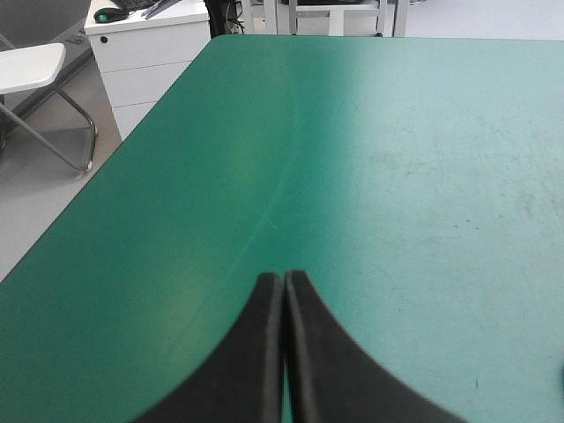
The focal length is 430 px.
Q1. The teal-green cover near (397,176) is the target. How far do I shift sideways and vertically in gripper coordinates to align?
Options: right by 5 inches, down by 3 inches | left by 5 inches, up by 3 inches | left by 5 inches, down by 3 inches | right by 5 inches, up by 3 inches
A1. right by 5 inches, down by 3 inches

